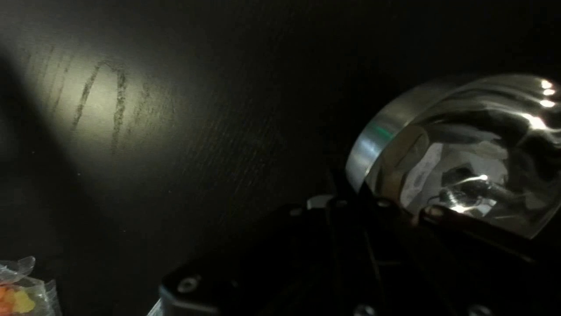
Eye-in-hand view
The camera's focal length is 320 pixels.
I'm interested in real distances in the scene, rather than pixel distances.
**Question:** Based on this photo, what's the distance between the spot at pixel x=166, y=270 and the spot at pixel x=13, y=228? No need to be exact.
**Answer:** 7 inches

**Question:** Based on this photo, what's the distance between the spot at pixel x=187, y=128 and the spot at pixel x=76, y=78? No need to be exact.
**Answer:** 4 inches

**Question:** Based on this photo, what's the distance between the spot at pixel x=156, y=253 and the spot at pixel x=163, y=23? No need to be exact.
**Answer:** 10 inches

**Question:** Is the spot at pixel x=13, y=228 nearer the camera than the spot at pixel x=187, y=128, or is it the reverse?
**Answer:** the spot at pixel x=187, y=128

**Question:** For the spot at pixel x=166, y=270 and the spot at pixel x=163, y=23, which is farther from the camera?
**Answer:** the spot at pixel x=166, y=270

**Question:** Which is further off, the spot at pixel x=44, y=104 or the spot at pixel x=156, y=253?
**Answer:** the spot at pixel x=156, y=253

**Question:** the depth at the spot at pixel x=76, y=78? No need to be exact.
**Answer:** 12 inches

